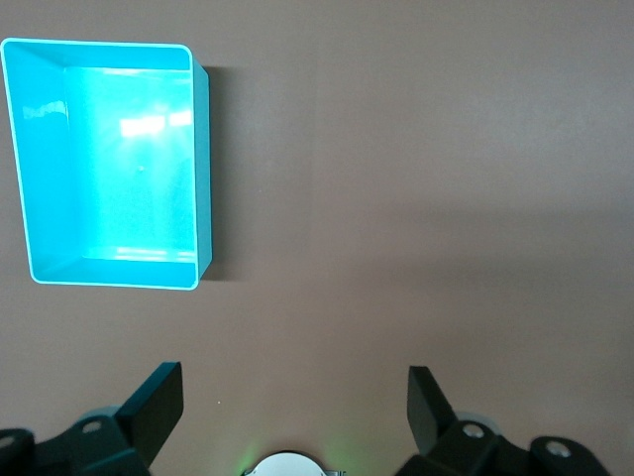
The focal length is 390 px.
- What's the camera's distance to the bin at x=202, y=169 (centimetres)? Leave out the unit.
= 54.2
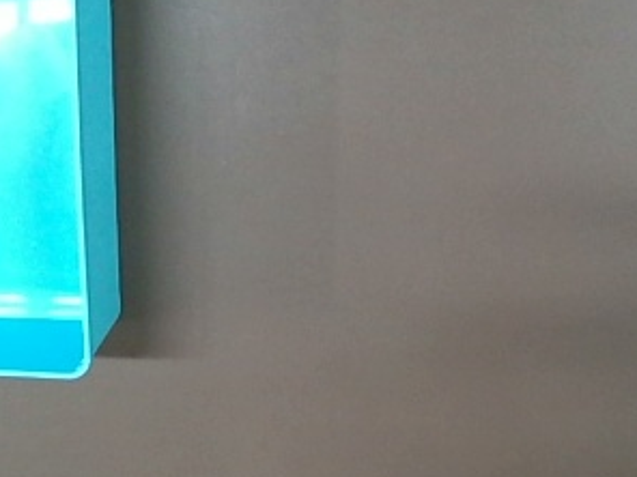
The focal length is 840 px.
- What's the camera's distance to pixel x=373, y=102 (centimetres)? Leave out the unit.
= 60.1
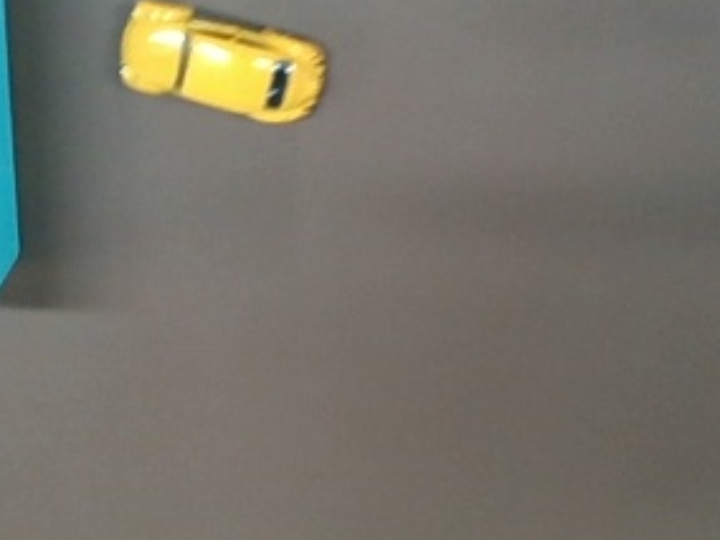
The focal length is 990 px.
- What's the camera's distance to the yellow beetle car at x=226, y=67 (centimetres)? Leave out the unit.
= 49.5
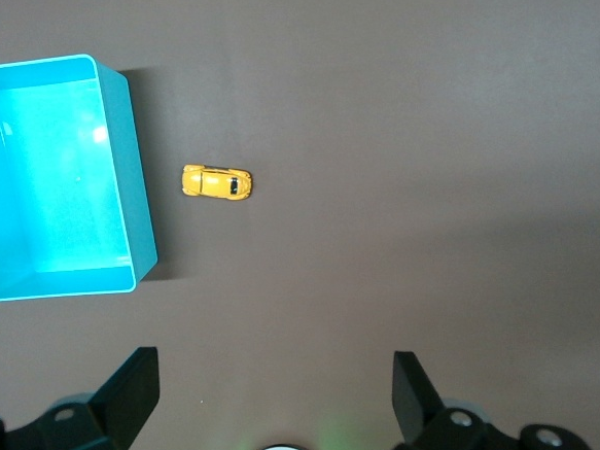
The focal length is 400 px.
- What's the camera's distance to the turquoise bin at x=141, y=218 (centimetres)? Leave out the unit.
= 59.2
